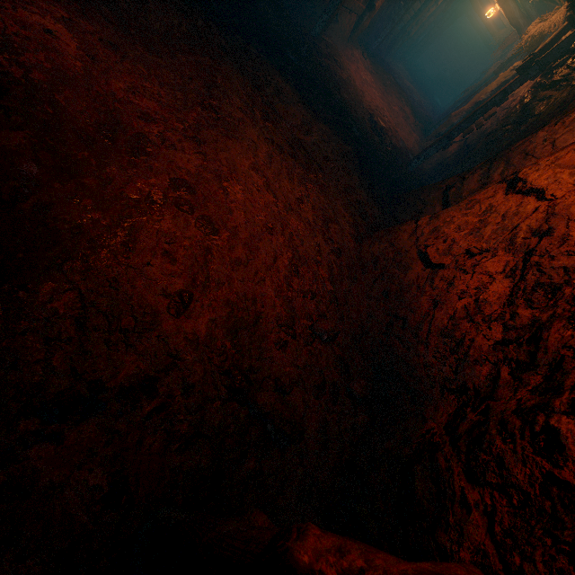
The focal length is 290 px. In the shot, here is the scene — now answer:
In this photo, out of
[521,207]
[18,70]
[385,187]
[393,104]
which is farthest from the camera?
[393,104]

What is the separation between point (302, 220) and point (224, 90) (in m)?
2.00

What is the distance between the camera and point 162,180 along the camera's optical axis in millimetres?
2418

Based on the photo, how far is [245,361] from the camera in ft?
7.34

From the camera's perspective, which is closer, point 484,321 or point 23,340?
point 23,340

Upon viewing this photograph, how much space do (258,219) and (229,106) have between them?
1.81 metres

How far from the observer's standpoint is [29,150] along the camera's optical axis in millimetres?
1873

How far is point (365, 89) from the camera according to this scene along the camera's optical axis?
8562 mm

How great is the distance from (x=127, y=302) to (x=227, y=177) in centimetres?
168

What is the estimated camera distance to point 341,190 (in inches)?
187

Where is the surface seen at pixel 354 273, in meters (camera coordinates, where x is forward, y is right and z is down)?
(3.75, 0.87, -0.18)

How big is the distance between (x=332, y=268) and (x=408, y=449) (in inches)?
80.5

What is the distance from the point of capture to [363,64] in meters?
9.80

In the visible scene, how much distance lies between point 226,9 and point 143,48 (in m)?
2.45

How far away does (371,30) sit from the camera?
11.4 meters

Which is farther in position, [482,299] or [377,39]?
[377,39]

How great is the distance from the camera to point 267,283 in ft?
8.59

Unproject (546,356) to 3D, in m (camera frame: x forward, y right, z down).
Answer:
(1.76, 1.59, 0.42)

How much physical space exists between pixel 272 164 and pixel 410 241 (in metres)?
1.97

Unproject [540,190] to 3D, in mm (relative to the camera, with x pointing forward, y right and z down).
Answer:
(2787, 2452, -936)

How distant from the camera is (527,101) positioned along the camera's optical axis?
5824mm

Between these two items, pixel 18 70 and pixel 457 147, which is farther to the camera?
pixel 457 147

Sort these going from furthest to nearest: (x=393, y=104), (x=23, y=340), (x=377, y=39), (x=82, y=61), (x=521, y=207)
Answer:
(x=377, y=39), (x=393, y=104), (x=521, y=207), (x=82, y=61), (x=23, y=340)
